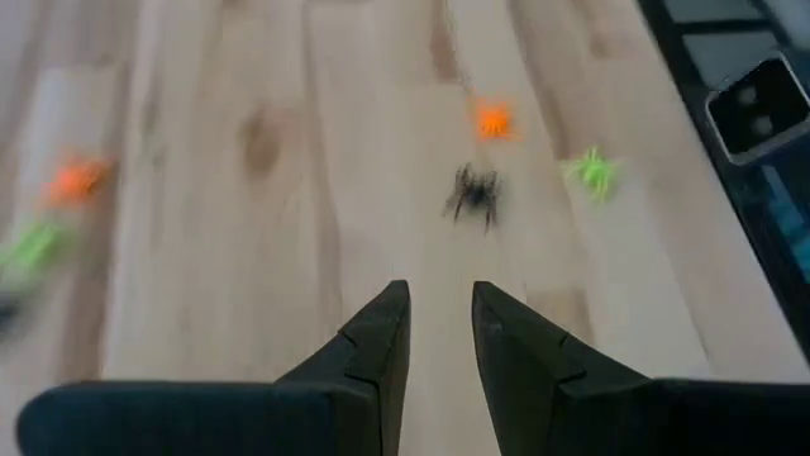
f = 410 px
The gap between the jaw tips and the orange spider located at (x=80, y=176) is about 7.4 inches.
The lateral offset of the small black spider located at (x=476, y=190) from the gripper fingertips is 1.0 inches to the right.
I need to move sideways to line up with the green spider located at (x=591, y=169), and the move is 3.6 inches to the right.
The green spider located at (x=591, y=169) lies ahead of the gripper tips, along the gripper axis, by 5.0 inches.
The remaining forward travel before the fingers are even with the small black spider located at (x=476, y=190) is 4.4 inches.
